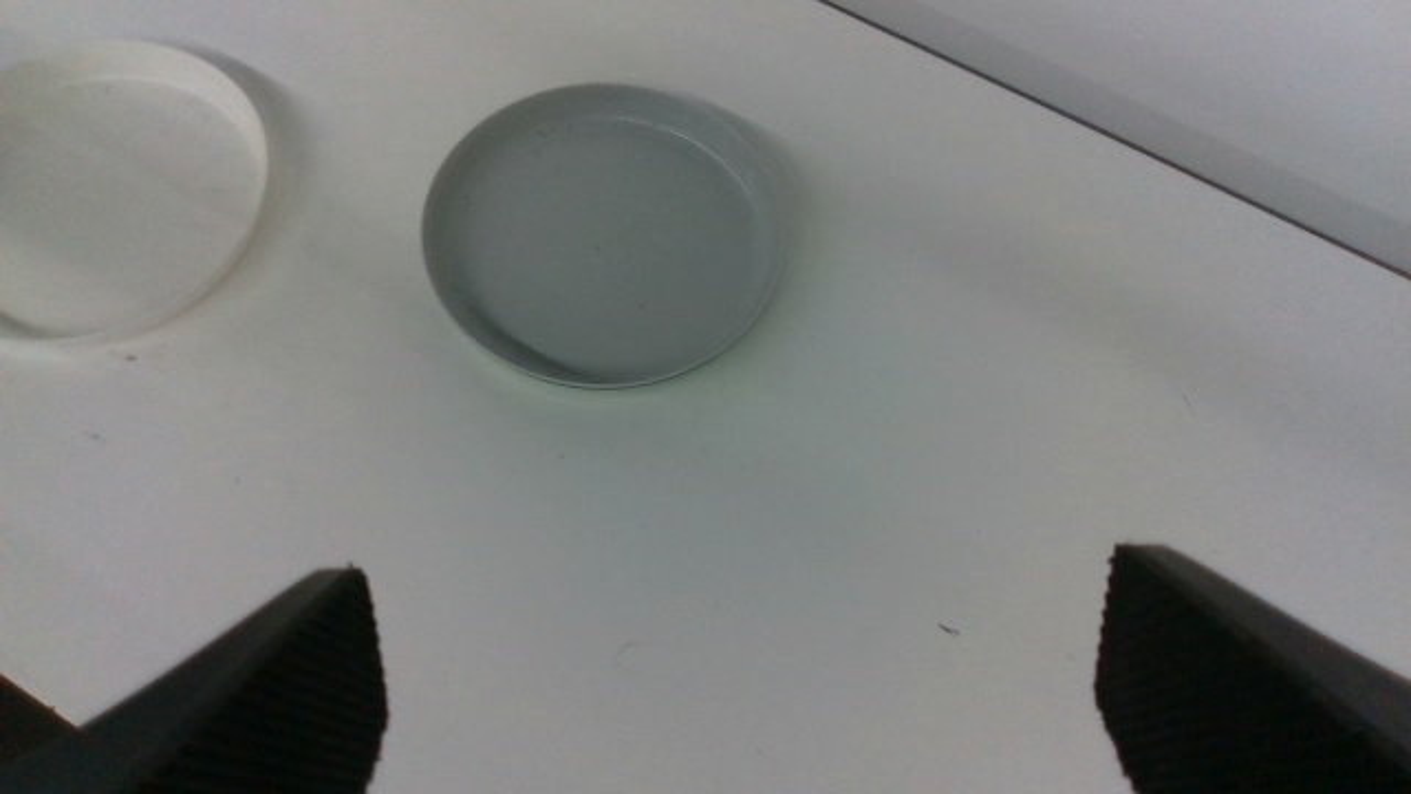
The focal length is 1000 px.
Side to side, the width of the grey bowl near (x=607, y=230) is about 186 mm.
